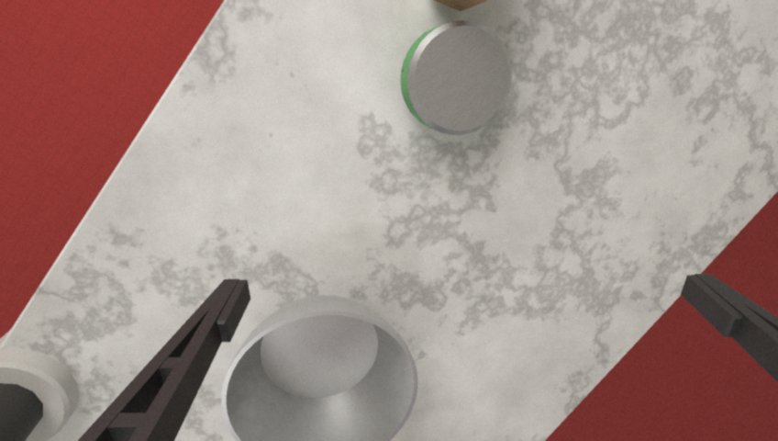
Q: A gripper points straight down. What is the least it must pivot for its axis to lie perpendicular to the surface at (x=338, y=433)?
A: about 72°
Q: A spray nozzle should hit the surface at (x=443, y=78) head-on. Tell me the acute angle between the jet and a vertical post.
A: about 0°
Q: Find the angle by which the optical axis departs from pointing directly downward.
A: about 22°
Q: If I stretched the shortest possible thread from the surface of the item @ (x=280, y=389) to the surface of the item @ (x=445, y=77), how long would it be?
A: about 158 mm
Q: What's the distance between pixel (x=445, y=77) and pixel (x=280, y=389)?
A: about 329 mm
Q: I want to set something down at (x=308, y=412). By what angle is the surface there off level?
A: about 65°
